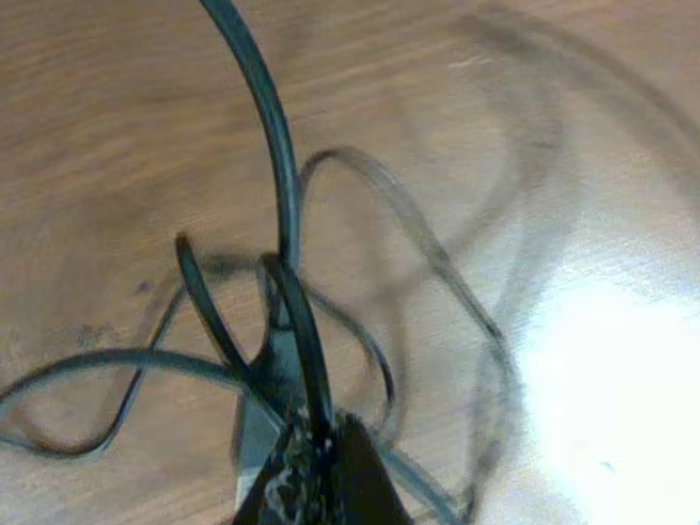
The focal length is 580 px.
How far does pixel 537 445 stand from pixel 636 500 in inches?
2.75

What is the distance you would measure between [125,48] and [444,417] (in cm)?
20.3

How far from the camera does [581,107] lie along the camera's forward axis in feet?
0.85

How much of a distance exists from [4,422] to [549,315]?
0.768 ft

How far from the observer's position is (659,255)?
280 millimetres

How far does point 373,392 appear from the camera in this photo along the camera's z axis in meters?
0.26

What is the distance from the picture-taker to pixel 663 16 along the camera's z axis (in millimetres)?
261

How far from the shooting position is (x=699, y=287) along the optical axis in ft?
0.95

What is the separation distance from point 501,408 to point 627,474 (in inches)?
3.30

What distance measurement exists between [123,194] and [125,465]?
0.11 m

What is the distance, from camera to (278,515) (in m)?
0.07

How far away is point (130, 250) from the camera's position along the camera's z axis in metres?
0.22

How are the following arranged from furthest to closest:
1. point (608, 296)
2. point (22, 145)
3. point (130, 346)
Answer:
point (608, 296), point (130, 346), point (22, 145)

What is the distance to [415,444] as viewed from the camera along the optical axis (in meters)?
0.26

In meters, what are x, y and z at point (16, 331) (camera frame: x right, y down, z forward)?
(-0.126, 0.026, 0.216)

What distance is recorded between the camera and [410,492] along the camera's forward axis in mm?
268

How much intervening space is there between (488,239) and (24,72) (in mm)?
196

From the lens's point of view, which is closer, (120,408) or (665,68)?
(120,408)

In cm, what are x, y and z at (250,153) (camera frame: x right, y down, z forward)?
(-3.9, -4.3, 22.7)

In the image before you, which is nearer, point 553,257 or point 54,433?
point 54,433

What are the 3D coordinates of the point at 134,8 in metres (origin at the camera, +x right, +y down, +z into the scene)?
(-0.080, -0.094, 0.208)

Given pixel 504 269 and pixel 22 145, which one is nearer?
pixel 22 145

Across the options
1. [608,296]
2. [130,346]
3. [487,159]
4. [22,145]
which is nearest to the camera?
[22,145]
